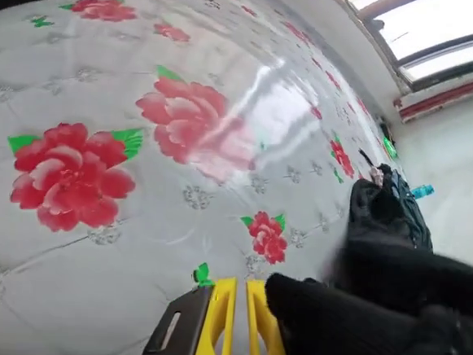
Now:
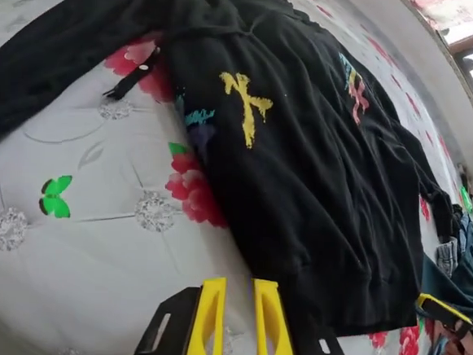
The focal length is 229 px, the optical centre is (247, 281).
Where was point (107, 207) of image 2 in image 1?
[235, 275]
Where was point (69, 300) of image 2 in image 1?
[239, 338]
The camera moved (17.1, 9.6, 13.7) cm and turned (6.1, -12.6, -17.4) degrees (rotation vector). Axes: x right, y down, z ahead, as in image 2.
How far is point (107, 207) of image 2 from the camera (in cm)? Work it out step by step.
Match in image 1: (235, 275)
Lens distortion: too large to triangulate
Depth by eye ≈ 17.2 cm
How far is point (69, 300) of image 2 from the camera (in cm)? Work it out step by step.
Match in image 1: (239, 338)
Lens distortion: too large to triangulate
Depth by eye ≈ 15.3 cm
